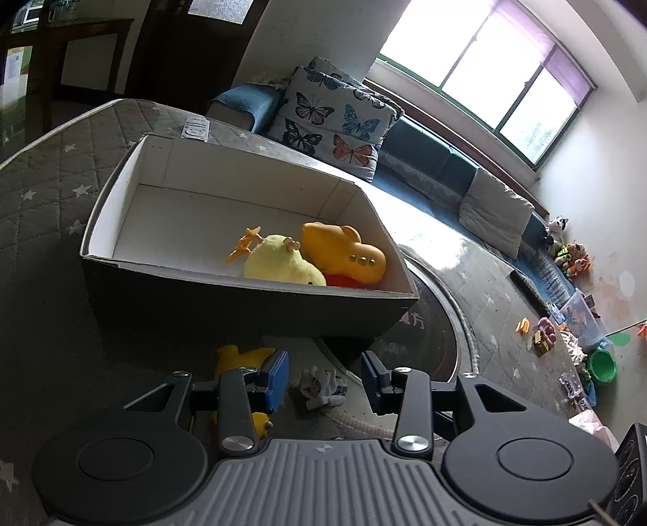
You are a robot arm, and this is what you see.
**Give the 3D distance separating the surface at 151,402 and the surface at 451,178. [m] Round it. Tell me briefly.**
Close to 2.1 meters.

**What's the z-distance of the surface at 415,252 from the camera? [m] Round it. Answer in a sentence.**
Its depth is about 0.5 meters.

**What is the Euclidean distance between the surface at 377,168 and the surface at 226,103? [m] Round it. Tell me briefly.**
Roughly 1.1 meters in a straight line.

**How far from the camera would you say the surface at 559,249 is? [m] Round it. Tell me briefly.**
Maybe 1.9 meters.

